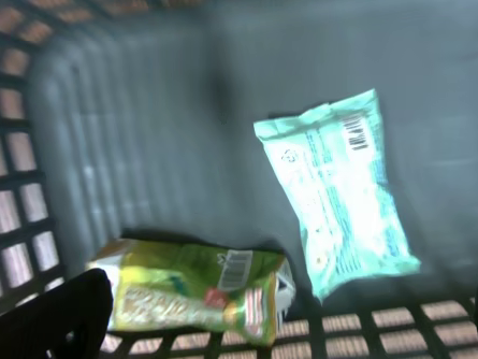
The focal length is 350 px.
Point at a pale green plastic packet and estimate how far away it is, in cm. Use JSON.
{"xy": [322, 143], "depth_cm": 24.1}
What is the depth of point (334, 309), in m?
0.26
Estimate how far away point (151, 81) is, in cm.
25.0
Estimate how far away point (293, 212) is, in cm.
25.7
